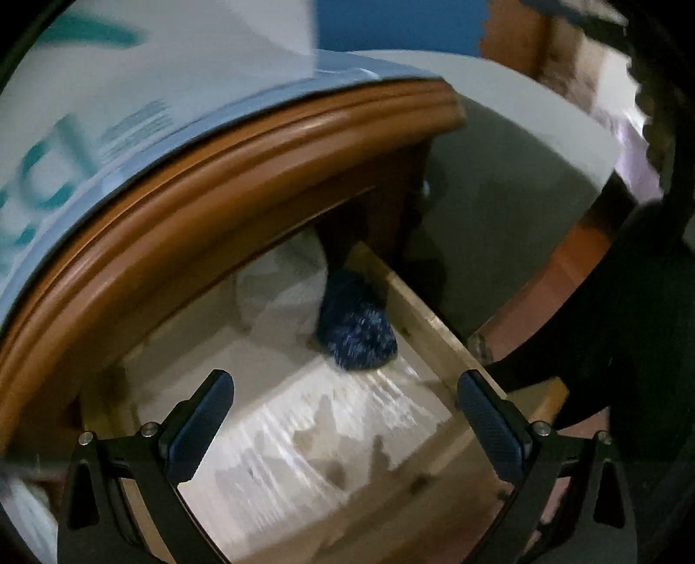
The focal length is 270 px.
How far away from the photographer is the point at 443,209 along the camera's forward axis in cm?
32.2

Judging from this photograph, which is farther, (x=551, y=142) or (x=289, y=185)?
(x=551, y=142)

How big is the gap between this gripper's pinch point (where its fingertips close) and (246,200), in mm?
89

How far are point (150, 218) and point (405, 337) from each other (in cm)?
24.0

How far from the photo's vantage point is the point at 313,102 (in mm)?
90

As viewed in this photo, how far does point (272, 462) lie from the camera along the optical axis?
21.5 centimetres

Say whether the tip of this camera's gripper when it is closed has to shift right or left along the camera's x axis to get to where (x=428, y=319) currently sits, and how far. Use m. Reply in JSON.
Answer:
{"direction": "right", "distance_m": 0.067}

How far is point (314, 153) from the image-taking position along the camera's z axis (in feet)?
0.304

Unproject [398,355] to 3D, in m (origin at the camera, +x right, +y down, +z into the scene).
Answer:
(0.054, 0.061, 0.262)

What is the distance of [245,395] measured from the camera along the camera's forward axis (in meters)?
0.245

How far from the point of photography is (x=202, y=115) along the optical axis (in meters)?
0.089

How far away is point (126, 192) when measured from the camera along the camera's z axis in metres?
0.066

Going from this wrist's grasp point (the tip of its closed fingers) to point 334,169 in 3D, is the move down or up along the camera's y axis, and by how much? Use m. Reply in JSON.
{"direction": "up", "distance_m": 0.087}

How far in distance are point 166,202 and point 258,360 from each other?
8.51 inches

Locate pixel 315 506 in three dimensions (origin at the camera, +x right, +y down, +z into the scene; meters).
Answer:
(-0.029, 0.200, 0.195)

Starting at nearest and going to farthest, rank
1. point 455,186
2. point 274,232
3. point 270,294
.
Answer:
point 274,232, point 270,294, point 455,186

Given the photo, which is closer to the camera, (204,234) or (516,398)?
(204,234)

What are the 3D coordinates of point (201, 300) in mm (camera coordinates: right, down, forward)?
(-175, 6, 293)

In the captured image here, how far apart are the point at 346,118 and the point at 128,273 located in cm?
10.4

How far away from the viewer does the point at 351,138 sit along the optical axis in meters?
0.098

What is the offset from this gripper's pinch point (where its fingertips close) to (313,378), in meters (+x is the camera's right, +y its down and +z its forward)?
(-0.032, 0.047, 0.124)

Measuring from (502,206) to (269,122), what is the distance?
9.84 inches

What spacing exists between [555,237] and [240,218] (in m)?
0.266

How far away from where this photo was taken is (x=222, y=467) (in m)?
0.208

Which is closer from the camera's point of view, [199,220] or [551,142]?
[199,220]

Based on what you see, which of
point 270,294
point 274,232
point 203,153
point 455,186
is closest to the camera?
point 203,153

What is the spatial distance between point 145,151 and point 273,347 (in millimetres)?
225
